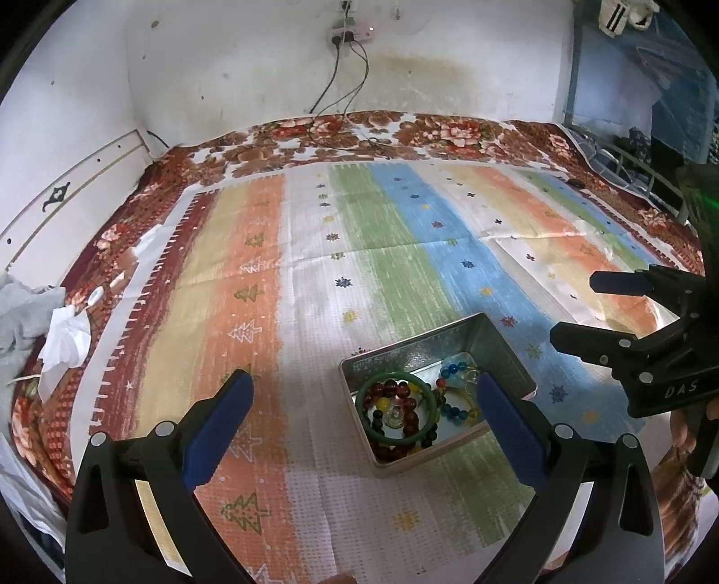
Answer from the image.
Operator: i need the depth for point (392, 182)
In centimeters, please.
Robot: Depth: 63.0 cm.
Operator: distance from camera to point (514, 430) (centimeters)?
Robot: 7.1 cm.
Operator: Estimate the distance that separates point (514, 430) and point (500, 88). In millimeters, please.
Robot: It comes to 1482 mm.
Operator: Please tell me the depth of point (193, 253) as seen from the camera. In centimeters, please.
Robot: 44.2 cm from the camera.
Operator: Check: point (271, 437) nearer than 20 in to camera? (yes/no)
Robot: yes
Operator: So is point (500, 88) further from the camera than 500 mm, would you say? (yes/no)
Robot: yes
